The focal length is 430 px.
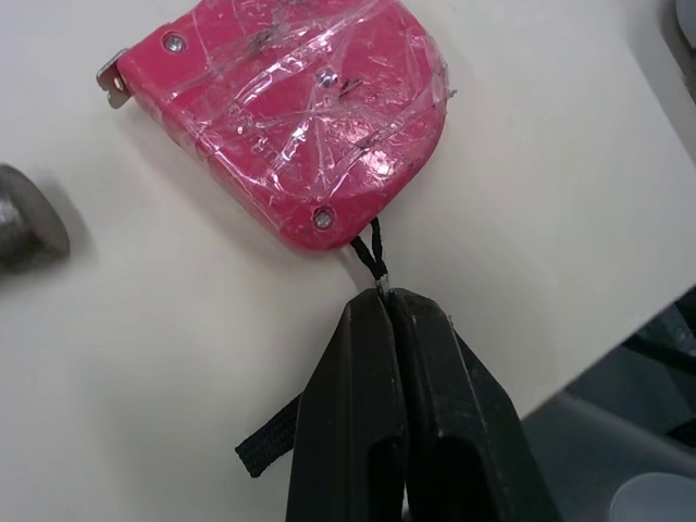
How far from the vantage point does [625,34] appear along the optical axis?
0.133 metres

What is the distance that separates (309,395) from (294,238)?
0.033 metres

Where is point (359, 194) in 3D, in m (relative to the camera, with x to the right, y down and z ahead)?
(0.002, -0.014, 0.089)

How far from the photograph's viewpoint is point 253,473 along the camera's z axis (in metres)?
0.095

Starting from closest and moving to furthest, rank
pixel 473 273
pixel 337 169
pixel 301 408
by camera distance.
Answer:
pixel 301 408, pixel 337 169, pixel 473 273

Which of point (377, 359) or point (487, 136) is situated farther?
point (487, 136)

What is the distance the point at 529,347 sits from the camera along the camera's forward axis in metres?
0.114

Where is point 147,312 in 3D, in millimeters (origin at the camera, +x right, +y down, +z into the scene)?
(-47, 12, 98)

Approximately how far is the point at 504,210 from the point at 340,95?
0.056m

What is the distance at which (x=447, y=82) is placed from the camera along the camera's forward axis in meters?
0.099

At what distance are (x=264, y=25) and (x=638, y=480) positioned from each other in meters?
0.246

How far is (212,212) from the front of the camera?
0.340 ft

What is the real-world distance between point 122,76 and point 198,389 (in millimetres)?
69

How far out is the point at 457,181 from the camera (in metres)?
0.116

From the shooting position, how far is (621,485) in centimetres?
20.1

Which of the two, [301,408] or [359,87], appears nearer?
[301,408]

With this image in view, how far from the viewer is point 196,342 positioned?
99 millimetres

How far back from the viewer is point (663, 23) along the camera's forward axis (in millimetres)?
135

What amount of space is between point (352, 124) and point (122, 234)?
0.059 m

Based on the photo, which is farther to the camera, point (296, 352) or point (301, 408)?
point (296, 352)

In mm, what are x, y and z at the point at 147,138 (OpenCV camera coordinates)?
(-49, -30, 103)

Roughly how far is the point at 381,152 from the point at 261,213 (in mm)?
28

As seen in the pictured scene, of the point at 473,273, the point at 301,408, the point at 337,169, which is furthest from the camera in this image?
the point at 473,273
